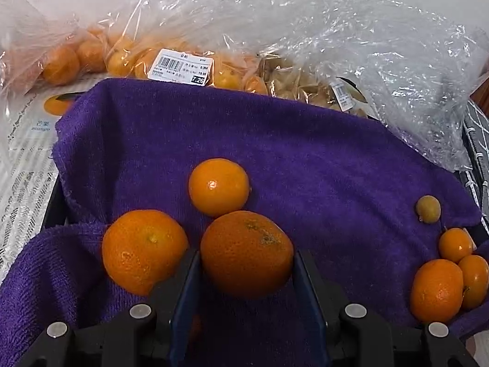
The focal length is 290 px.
How wide is the orange near (247, 254) where the fingers would close on it?
1. 12.5 cm
2. 22.7 cm
3. 6.8 cm
4. 3.8 cm
4
depth of the orange near (247, 254)
1. 1.0 cm
2. 10.3 cm
3. 4.7 cm
4. 2.2 cm
2
How much distance separates the camera from the purple towel near (298, 159)?
1. 6.8 cm
2. 15.5 cm
3. 10.3 cm
4. 23.3 cm
4
